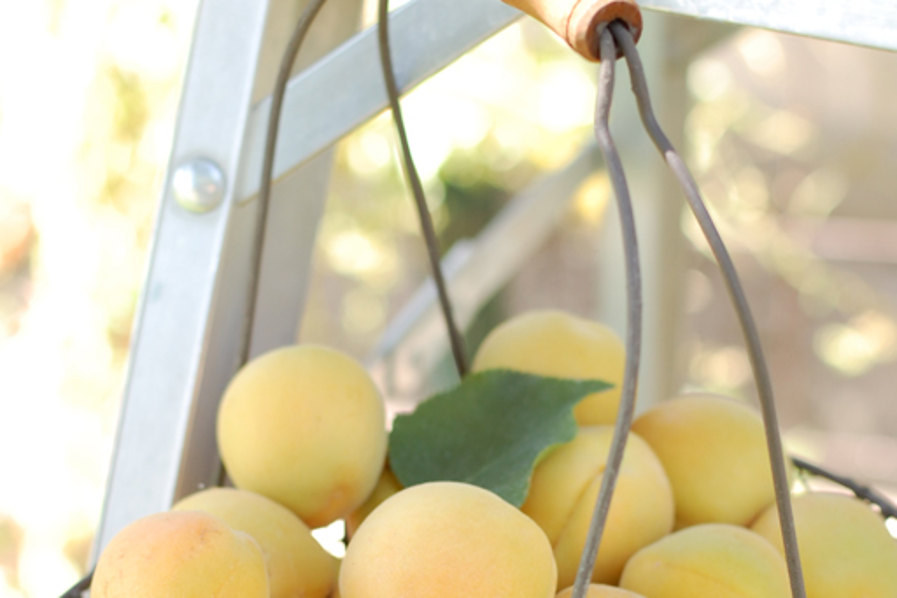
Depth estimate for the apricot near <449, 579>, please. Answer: 37.2 cm.
